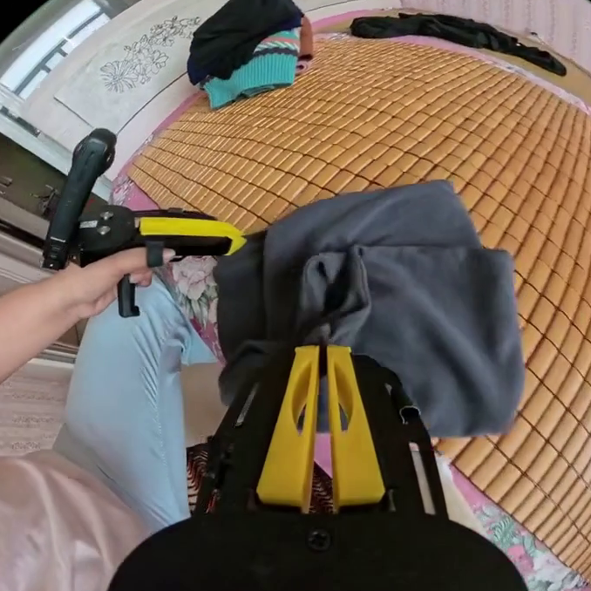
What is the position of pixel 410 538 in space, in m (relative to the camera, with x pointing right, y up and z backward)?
(0.024, -0.050, -0.031)

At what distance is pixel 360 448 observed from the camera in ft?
0.20

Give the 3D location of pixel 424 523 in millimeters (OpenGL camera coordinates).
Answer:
(28, -49, -33)

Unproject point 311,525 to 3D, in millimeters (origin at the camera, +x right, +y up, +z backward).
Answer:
(3, -49, -37)

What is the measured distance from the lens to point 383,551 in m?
0.03

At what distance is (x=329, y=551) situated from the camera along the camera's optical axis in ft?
0.10

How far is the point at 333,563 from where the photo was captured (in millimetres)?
29

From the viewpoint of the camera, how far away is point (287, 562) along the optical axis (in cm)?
2.9

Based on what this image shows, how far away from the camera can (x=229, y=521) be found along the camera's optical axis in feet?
0.13

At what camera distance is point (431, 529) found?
0.104ft

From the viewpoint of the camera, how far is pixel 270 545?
0.03 metres

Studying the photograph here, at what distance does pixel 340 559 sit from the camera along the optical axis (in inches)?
1.16
